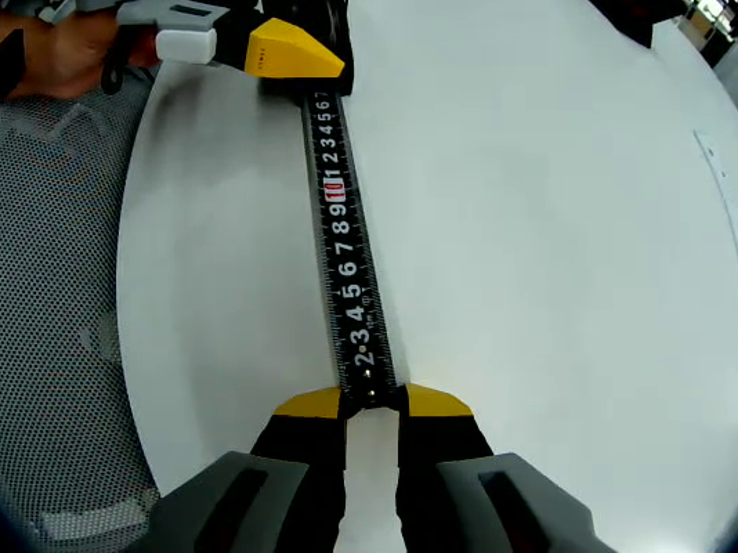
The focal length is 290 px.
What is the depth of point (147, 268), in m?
0.145
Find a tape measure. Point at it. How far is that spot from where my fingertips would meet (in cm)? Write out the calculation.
Where the fingertips would meet: pixel (381, 376), depth ≈ 12.5 cm
Tape measure: pixel (353, 304), depth ≈ 11.3 cm
Forward = object depth - fingertip depth = 11.3 - 12.5 = -1.2 cm
Right of the fingertips ≈ -1.2 cm
Down from the fingertips ≈ -3.7 cm
Distance = sqrt(forward^2 + right^2 + down^2) = sqrt((-1.2)^2 + (-1.2)^2 + (-3.7)^2) = 4.1 cm
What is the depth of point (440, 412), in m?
0.081
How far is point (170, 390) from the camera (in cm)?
12.4
